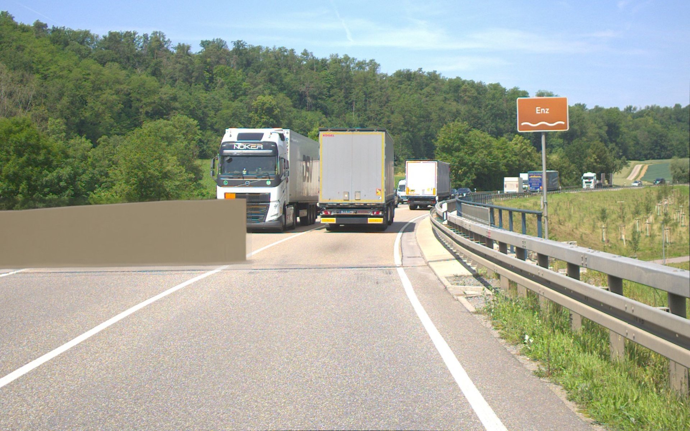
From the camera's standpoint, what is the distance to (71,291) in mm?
18207

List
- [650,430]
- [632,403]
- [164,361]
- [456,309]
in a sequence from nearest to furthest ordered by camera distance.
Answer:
[650,430]
[632,403]
[164,361]
[456,309]

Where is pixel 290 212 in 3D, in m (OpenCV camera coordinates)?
(-2.00, 0.06, 46.77)

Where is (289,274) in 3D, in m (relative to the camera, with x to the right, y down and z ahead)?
(-0.99, 1.16, 22.68)

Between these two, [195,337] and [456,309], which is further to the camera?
[456,309]

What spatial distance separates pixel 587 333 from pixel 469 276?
29.1 feet

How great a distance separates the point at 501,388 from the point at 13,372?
408cm

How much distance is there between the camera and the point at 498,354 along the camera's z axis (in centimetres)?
1165

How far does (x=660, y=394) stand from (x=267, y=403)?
2.76m

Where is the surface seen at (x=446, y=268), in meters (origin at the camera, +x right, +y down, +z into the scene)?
(1.99, 1.10, 23.68)

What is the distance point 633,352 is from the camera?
10.8 m

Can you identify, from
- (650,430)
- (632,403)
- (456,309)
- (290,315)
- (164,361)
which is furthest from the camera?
(456,309)

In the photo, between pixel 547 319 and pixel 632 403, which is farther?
pixel 547 319

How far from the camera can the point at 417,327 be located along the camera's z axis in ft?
45.6

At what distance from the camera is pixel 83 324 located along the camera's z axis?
13.7 metres

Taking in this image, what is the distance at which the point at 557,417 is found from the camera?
27.5ft

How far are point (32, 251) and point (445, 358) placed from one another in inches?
737

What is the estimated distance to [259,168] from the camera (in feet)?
153

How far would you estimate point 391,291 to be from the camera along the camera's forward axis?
19.1 m

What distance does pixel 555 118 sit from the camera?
21.8 metres

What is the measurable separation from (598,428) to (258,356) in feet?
13.5

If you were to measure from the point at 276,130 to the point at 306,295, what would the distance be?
30.3m

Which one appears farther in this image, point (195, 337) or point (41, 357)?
point (195, 337)
